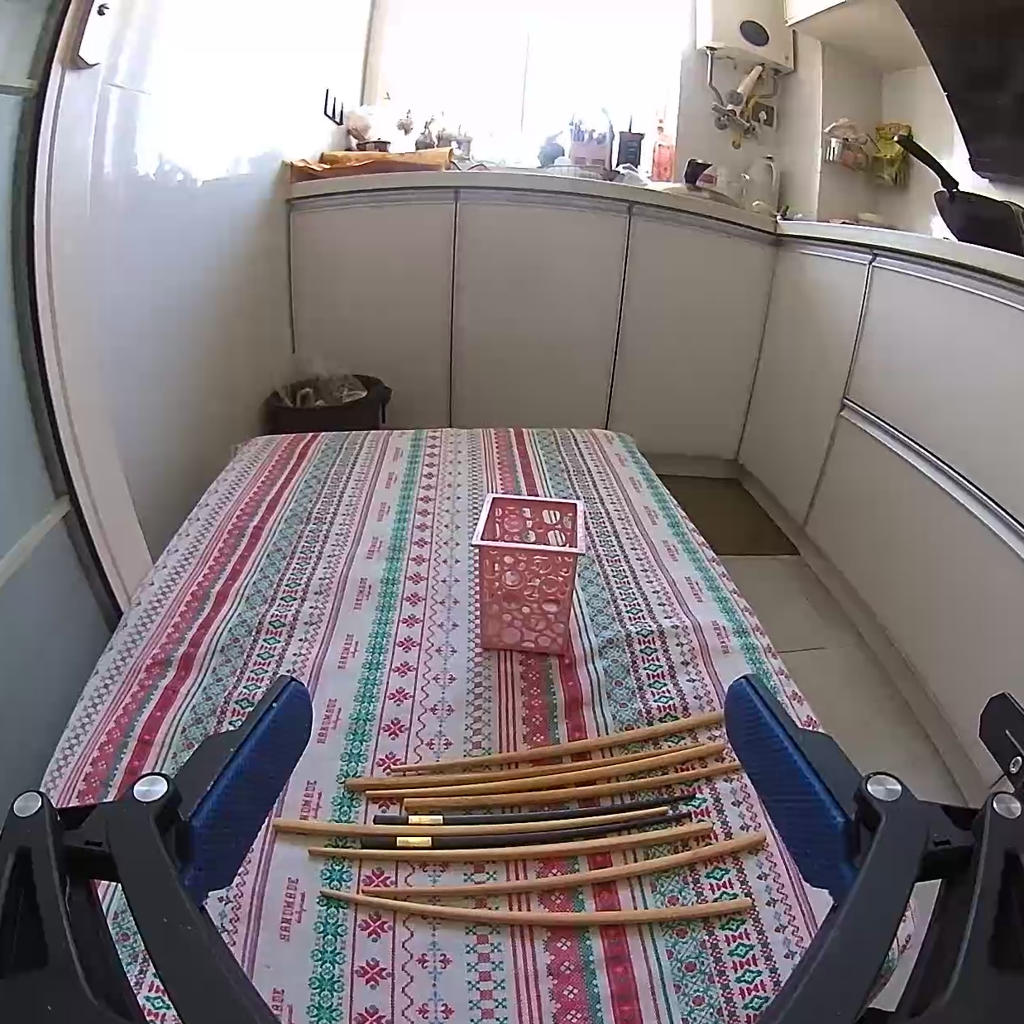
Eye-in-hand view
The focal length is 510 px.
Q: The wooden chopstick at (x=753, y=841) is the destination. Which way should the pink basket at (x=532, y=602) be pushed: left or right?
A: Right.
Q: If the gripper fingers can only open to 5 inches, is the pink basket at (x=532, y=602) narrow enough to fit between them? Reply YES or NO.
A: YES.
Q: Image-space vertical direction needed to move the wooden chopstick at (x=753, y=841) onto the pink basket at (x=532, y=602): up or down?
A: Up.
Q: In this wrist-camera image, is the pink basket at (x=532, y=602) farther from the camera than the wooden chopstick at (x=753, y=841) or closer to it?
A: Farther.
